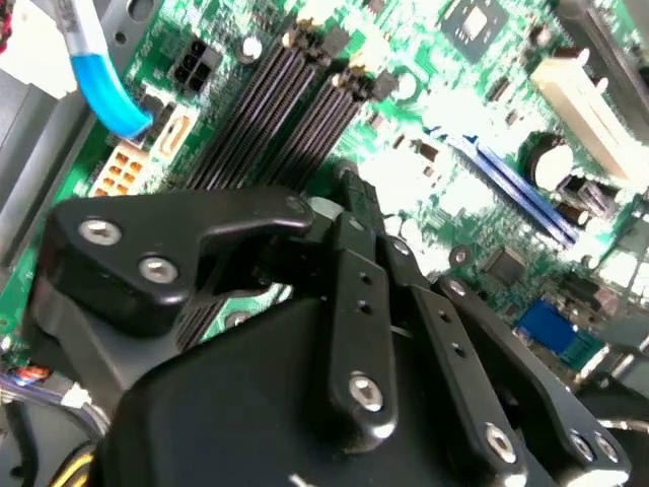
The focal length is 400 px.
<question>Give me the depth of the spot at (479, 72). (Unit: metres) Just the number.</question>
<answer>0.15</answer>
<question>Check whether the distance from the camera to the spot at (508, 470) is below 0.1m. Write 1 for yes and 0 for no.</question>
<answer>1</answer>
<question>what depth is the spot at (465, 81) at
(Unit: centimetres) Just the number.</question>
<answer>15</answer>
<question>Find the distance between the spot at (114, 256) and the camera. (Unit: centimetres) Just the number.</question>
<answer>7</answer>
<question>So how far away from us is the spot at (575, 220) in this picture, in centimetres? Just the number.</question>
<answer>19</answer>
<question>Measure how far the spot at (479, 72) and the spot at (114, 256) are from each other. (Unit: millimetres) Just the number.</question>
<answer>146</answer>
